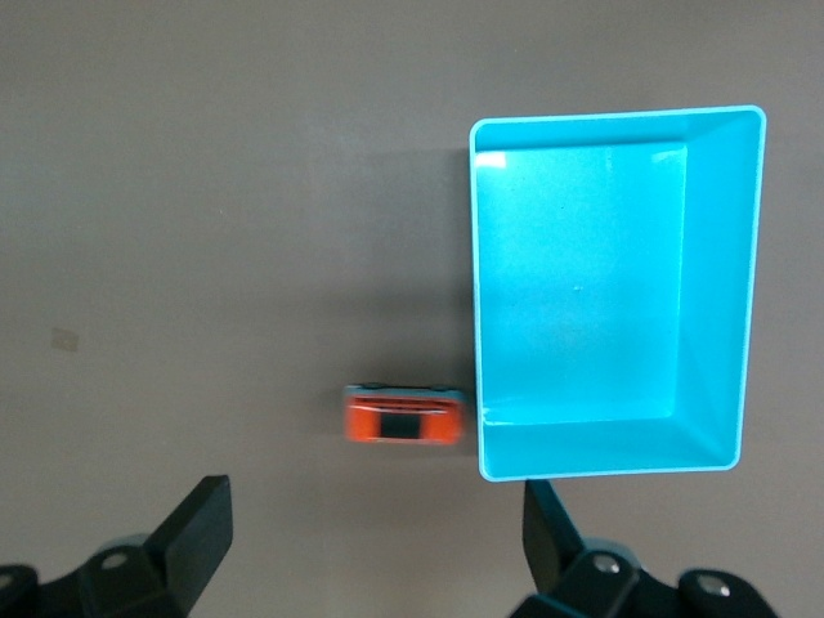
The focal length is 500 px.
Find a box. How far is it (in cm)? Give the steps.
Location: (715, 296)
Endpoints: (474, 298), (752, 289)
Apparent span = √((752 − 474)² + (298 − 289)²) = 278 px
Real span ≈ 25.1 cm
Distance = focal length × real span / apparent span = 500 × 25.1 / 278 = 45.1 cm
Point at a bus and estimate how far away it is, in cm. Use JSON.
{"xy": [404, 416], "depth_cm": 47.2}
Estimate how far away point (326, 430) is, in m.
0.556
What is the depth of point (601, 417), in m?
0.550
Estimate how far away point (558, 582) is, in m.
0.102
